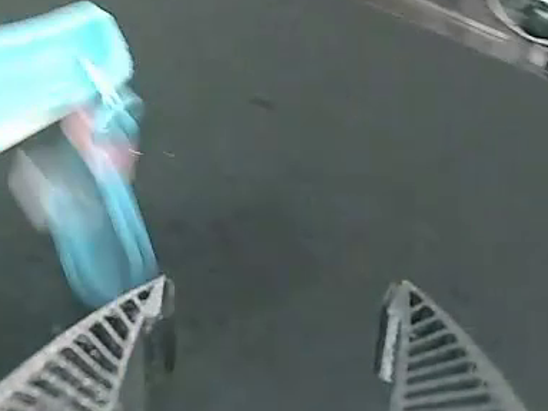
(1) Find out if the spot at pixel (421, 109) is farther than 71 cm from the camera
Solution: no
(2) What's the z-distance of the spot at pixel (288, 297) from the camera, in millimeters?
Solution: approximately 296 mm
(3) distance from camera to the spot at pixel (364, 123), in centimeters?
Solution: approximately 35.7 cm
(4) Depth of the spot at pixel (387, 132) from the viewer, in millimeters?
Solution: approximately 356 mm
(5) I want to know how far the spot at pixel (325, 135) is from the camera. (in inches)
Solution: approximately 13.7 in
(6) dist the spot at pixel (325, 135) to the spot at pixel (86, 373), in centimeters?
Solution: approximately 26.3 cm
